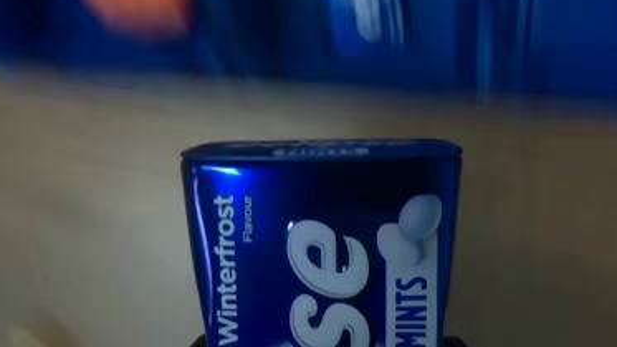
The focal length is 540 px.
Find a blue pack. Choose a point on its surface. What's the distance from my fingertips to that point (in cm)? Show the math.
Where the fingertips would meet: pixel (343, 340), depth: about 9.9 cm
Blue pack: pixel (320, 217), depth: about 6.8 cm
Ahead = object depth - fingertip depth = 6.8 - 9.9 = -3.1 cm
Right of the fingertips: about -0.3 cm
Down from the fingertips: about -2.5 cm
Distance = sqrt(ahead^2 + right^2 + down^2) = sqrt((-3.1)^2 + (-0.3)^2 + (-2.5)^2) = 4.0 cm
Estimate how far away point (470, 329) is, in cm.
22.7
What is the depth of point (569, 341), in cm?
22.7
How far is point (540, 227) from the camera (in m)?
0.228
